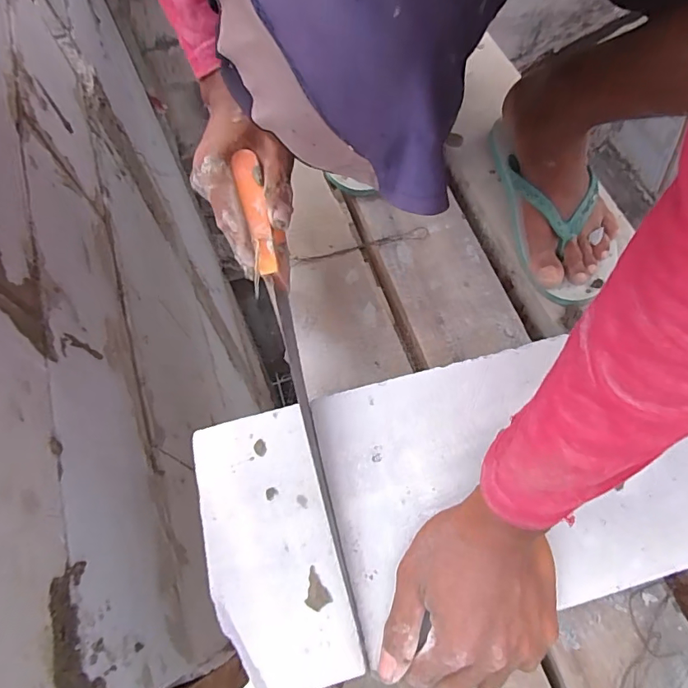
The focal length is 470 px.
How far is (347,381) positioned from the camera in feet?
1.588

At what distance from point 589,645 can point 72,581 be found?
15.88 inches

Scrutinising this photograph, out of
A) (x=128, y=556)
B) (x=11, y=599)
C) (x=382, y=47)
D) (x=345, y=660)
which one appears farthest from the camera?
(x=128, y=556)

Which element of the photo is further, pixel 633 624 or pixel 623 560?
pixel 633 624

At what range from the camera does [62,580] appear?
1.119ft

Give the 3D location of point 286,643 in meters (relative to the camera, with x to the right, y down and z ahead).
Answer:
(-0.037, 0.206, 0.328)

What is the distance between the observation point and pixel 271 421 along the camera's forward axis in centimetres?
39.4

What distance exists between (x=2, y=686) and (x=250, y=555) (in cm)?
14.6

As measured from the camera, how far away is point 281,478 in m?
0.375

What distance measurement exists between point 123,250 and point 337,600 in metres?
0.635

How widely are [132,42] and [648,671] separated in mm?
2192

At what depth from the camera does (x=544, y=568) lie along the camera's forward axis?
31.4cm

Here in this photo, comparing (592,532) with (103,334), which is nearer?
(592,532)

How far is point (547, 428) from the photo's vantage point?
262mm

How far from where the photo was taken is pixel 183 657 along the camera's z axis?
1.583 ft

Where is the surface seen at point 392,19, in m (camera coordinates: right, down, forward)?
(0.021, -0.135, 0.197)

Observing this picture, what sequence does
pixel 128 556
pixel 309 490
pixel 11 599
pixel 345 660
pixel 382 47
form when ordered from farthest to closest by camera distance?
pixel 128 556, pixel 309 490, pixel 345 660, pixel 11 599, pixel 382 47

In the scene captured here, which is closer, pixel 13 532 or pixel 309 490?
pixel 13 532

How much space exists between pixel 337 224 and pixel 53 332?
0.309 metres

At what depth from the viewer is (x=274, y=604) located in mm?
336

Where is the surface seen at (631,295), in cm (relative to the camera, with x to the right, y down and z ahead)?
(14.0, -2.4, 22.0)

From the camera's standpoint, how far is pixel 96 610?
0.363 metres

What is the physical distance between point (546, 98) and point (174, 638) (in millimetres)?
661
